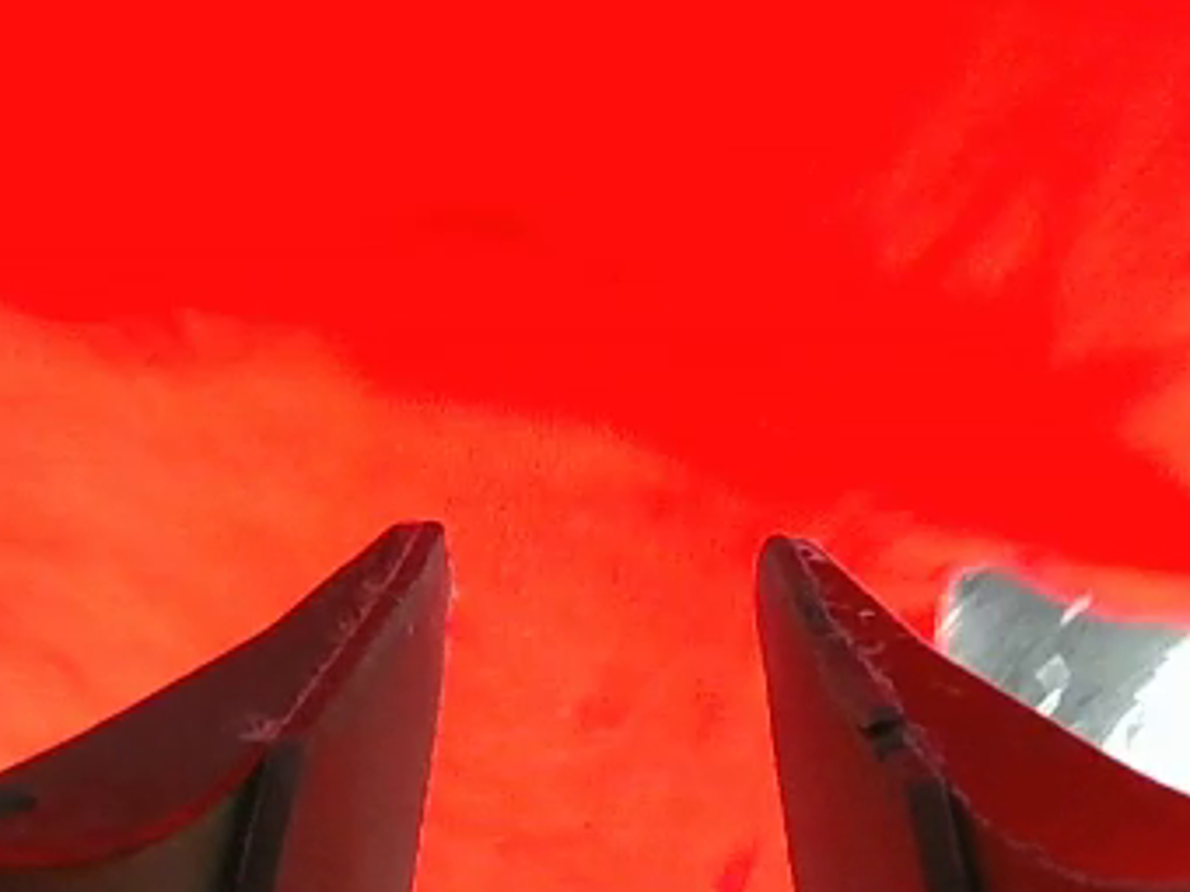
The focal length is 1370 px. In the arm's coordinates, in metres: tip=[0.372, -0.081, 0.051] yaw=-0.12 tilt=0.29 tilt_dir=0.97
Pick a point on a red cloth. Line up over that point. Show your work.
Red cloth: at (197, 57)
Going straight down, the gripper lands at: (564, 366)
Error right in the picture ≈ -0.041 m
Error up in the picture ≈ 0.044 m
Picture right, in the arm's axes = (cos(yaw), sin(yaw)) = (cos(-0.12), sin(-0.12)) = (0.993, -0.120)
Picture up, in the arm's axes = (-sin(yaw), cos(yaw)) = (0.120, 0.993)
Move = error right × picture right + error up × picture up = -0.041 × (0.993, -0.120) + 0.044 × (0.120, 0.993) = (-0.035, 0.049) m
New position = tip + move = (0.372, -0.081) + (-0.035, 0.049) = (0.337, -0.032) m
Distance to move = √((-0.035)² + 0.049²) = 0.060 m
Already lined up (within 0.02 m)? 0.060 ≥ 0.02, so no
